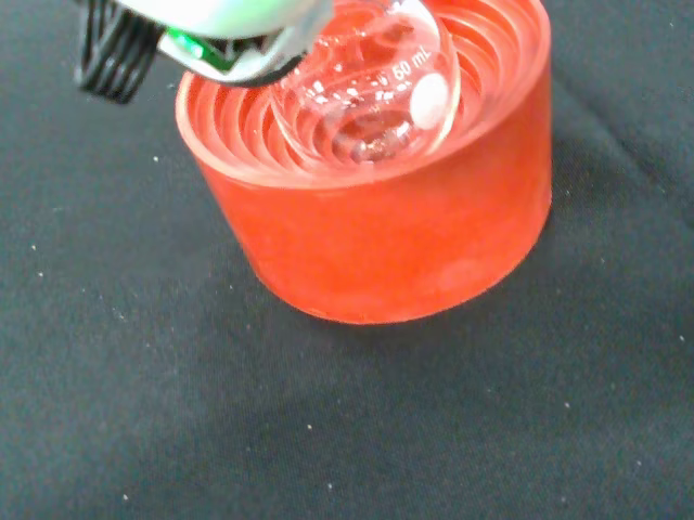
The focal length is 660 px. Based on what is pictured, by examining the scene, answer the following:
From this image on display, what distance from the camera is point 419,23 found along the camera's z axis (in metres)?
0.157

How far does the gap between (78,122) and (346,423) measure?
0.612 feet

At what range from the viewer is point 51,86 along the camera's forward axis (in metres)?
0.299

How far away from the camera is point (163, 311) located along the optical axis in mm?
194

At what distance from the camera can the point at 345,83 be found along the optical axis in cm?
15.8

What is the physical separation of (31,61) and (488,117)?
26.1cm

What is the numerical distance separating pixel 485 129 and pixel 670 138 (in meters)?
0.085

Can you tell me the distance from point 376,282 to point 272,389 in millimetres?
39

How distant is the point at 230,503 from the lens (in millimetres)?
151

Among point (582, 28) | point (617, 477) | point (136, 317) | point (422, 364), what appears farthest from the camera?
point (582, 28)

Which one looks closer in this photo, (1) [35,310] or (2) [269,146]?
(2) [269,146]

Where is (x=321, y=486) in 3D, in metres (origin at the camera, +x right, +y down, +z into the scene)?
(-0.006, 0.051, 0.148)

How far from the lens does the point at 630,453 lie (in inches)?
5.45

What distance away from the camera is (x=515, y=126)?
0.476 feet

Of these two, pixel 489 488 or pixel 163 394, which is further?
pixel 163 394

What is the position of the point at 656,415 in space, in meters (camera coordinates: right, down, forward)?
(0.065, 0.033, 0.142)

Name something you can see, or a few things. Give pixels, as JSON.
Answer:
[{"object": "clear bulb", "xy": [369, 92]}]

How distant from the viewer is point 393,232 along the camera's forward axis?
0.148m
